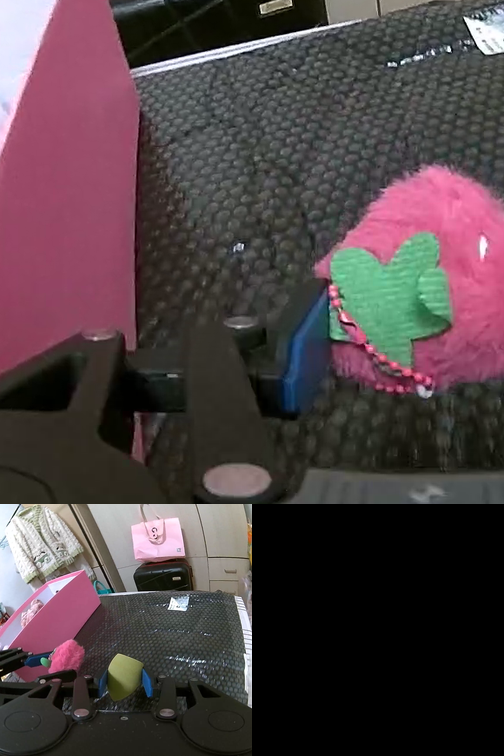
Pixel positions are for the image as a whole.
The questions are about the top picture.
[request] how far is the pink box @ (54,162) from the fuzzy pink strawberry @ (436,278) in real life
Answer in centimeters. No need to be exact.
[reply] 12 centimeters
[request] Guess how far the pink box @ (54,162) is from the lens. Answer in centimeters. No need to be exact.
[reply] 20 centimeters
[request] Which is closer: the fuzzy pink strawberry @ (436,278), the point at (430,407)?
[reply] The fuzzy pink strawberry @ (436,278)
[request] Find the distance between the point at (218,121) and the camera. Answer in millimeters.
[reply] 343 millimeters
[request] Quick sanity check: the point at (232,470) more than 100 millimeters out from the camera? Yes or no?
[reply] No
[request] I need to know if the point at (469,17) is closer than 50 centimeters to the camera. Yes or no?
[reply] Yes
